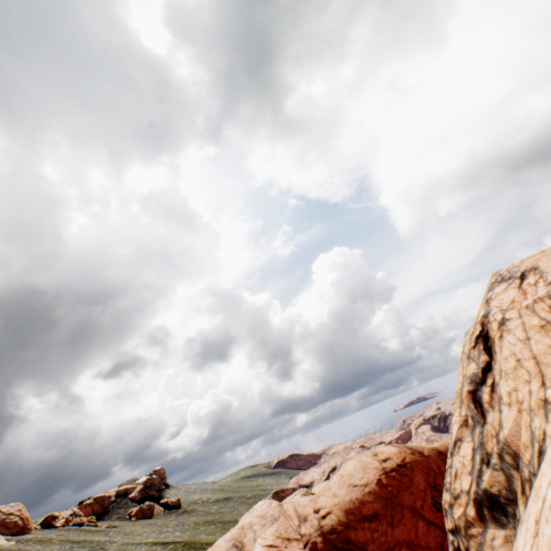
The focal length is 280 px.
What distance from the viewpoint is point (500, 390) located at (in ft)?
34.5

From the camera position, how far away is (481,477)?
10492 millimetres

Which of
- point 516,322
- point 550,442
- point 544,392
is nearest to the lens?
point 550,442

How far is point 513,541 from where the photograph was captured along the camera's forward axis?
903 cm

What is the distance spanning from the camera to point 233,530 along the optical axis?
1808 centimetres

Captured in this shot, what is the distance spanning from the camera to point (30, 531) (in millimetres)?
54929

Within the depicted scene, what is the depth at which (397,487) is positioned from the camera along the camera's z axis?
16.5 m

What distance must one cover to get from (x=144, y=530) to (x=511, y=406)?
84227 mm

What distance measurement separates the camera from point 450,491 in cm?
1201

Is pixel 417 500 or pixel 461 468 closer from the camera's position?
pixel 461 468

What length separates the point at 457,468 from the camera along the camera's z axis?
12090 millimetres

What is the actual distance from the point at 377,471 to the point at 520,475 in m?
10.5

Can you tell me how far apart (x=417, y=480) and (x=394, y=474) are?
1267 mm

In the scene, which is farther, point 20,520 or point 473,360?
point 20,520

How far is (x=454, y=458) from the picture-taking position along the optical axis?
12487 millimetres

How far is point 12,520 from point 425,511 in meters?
77.3

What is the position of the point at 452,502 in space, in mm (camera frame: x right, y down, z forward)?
(7394, 9454, 11727)

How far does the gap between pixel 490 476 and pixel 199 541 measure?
64.5 meters

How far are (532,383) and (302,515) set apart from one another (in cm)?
1629

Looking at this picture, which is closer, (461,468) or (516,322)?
(516,322)

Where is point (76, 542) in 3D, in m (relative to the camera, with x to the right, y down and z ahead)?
(-34.96, 46.95, 50.53)

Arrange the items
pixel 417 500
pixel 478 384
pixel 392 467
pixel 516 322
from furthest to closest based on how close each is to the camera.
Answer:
pixel 392 467 → pixel 417 500 → pixel 478 384 → pixel 516 322

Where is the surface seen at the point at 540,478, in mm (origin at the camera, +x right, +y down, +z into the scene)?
(7433, 5680, 7842)
